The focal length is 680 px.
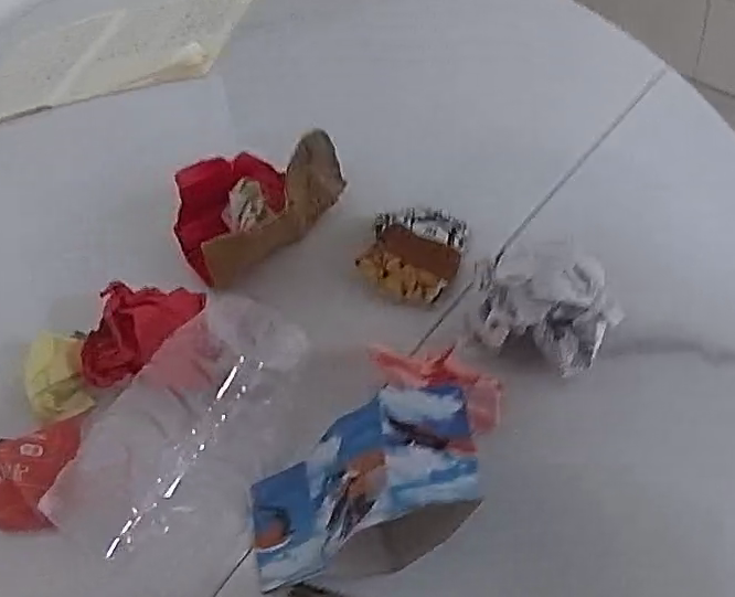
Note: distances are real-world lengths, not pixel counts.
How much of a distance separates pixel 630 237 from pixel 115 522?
0.297 m

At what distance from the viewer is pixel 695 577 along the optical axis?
0.227 metres

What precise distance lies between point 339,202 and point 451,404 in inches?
7.53

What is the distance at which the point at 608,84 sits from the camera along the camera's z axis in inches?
18.31

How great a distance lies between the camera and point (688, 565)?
0.231 meters

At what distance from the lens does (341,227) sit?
0.381m

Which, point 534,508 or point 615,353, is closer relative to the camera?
point 534,508

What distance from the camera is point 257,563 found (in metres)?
0.255

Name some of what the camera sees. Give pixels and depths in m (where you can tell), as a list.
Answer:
- white tabletop (647, 424): 0.275 m
- clear plastic bag (183, 435)
- blue carton (382, 490): 0.217 m

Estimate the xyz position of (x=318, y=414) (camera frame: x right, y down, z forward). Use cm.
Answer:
(-2.2, 5.1, 29.9)

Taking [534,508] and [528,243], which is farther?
[528,243]

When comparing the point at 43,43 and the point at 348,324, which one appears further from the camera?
the point at 43,43

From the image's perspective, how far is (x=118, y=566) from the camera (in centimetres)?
26.1

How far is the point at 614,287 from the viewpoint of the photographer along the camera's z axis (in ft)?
1.083

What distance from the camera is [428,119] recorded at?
1.469ft

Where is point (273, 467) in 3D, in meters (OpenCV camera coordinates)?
(-0.041, 0.071, 0.284)

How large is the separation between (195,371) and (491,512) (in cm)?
14.6

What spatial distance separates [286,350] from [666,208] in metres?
0.230
